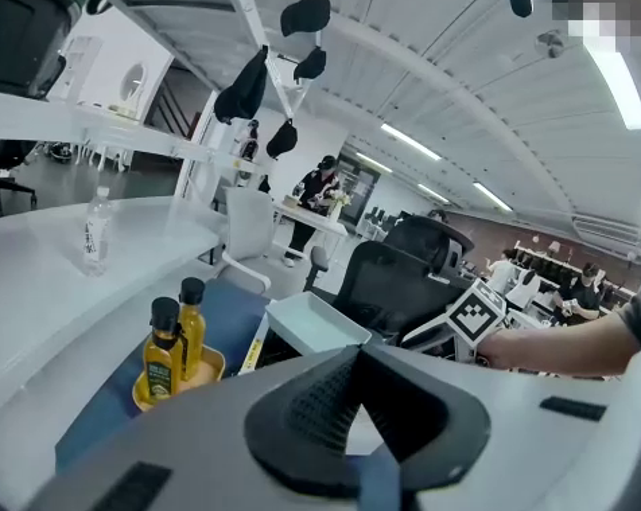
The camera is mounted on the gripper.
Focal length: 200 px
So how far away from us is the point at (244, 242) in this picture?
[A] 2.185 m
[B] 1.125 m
[B] 1.125 m

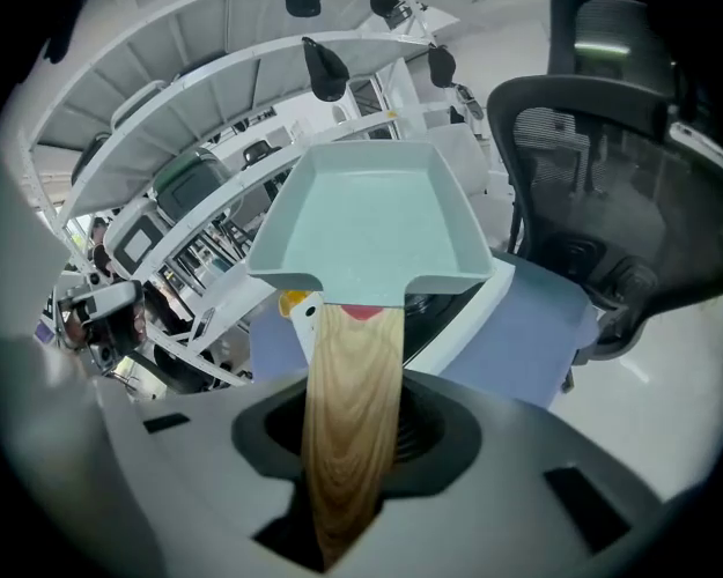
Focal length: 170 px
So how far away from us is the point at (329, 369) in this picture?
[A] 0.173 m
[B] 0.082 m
[B] 0.082 m

